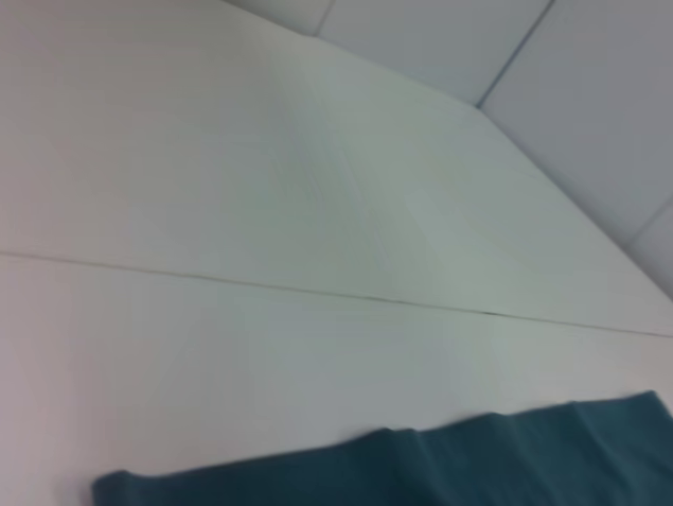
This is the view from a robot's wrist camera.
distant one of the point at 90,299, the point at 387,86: point at 387,86
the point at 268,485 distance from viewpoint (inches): 11.8
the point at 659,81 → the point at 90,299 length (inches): 37.0
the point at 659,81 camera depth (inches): 39.1
